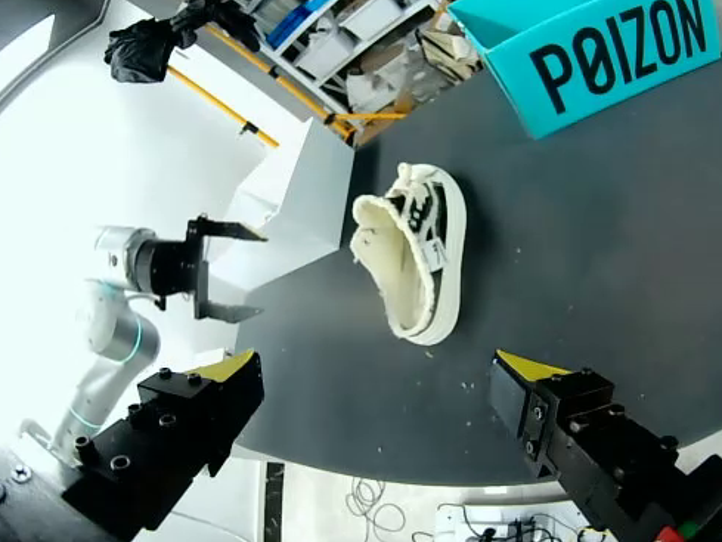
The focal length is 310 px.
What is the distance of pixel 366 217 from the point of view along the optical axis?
358 millimetres

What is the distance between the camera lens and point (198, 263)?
1.194ft

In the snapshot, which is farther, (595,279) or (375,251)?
(375,251)

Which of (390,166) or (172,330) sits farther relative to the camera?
(172,330)

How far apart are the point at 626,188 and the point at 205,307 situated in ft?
1.768

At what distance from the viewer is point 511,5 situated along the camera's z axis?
368mm

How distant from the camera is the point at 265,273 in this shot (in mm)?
709

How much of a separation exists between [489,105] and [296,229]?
0.411 meters

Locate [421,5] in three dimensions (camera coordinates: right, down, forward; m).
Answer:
(0.383, -1.783, 1.506)

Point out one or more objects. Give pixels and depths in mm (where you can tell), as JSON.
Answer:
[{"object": "box", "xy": [598, 39], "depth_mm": 203}, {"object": "shoe", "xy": [414, 254]}]

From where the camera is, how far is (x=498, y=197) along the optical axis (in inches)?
14.79

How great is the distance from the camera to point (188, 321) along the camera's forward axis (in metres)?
1.430

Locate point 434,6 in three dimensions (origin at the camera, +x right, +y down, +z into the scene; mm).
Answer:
(471, -1762, 1488)

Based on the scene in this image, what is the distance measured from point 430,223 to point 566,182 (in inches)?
7.07

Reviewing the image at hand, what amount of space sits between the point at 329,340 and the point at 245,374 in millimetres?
396

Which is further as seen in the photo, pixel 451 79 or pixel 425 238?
pixel 451 79

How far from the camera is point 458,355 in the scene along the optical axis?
32.9 centimetres

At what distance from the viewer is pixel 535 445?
6.9 cm
